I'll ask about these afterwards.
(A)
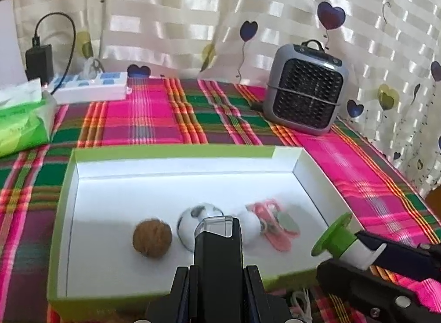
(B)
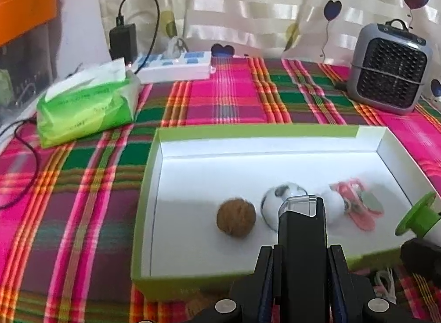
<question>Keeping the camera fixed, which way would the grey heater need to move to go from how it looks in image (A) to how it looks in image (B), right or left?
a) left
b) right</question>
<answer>b</answer>
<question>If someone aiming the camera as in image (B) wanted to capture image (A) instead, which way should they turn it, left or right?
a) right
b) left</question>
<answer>a</answer>
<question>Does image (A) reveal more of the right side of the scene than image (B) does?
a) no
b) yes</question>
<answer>b</answer>
